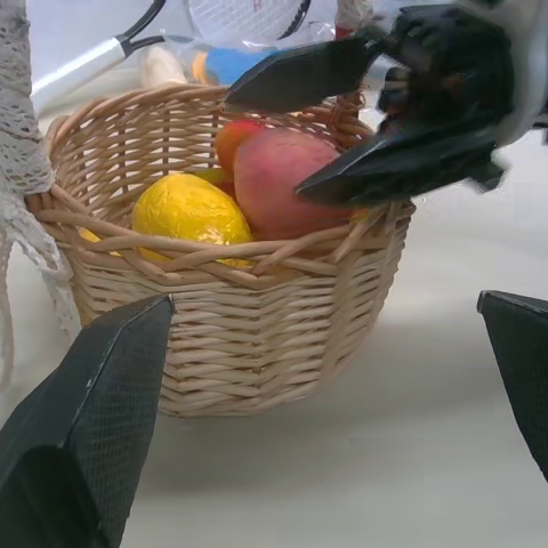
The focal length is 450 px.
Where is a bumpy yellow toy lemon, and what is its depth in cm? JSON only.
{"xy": [188, 214], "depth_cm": 21.6}
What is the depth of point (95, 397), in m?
0.063
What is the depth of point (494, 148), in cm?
17.2
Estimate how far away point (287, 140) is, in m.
0.241
